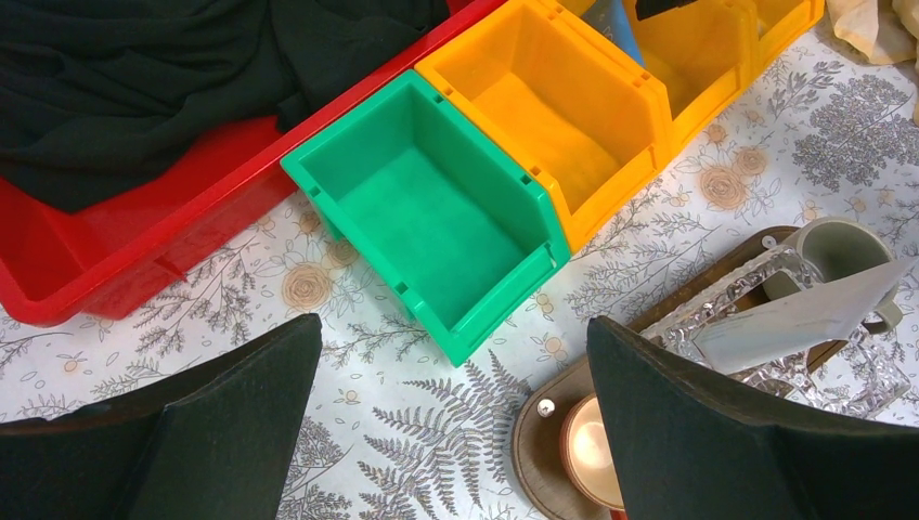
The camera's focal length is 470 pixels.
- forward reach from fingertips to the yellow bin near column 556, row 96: 30.1 cm.
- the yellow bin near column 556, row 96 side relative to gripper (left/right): Right.
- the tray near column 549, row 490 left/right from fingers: Right by 5.9 cm.
